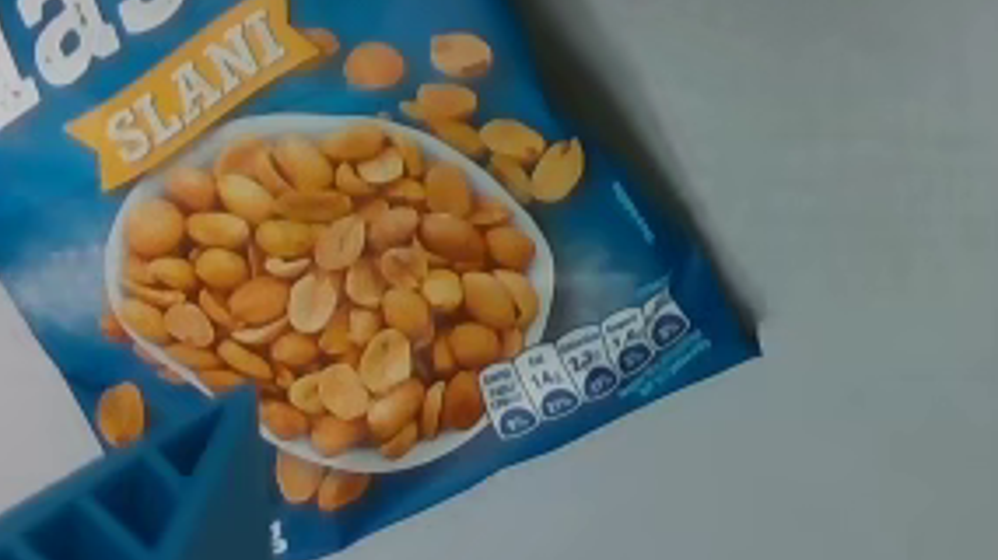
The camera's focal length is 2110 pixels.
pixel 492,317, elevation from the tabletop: 0.026m
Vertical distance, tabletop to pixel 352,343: 0.025m
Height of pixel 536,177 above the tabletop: 0.036m
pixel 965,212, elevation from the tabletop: 0.000m
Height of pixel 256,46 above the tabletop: 0.041m
